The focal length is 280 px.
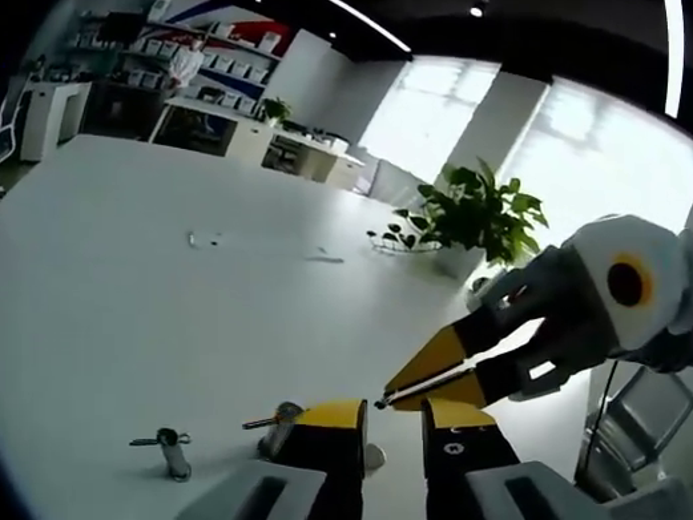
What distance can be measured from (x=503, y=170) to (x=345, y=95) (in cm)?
362.8

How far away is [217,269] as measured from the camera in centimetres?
36.0

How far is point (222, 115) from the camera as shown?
2415 millimetres

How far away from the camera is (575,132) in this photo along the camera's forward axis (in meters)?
1.799

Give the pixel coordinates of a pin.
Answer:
(281,427)

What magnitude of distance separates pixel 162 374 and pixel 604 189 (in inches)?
110.99

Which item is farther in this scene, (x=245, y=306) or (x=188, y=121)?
(x=188, y=121)

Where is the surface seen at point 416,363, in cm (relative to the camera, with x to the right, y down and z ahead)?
(3.5, 5.3, 13.2)

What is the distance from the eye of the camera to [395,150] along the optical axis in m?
3.595

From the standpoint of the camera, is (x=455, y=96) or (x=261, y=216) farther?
(x=455, y=96)

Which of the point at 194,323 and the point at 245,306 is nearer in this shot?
the point at 194,323

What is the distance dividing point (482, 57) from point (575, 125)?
1.648 metres

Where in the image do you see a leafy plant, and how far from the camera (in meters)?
(478,218), 0.710 meters

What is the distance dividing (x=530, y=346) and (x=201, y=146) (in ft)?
14.969

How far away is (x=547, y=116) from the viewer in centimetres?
201.3

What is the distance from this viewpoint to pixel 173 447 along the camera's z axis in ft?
0.344

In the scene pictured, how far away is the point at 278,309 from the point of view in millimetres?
350

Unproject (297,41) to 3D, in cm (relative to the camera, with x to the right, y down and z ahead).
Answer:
(-106.8, -398.7, 397.4)

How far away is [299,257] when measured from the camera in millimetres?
499
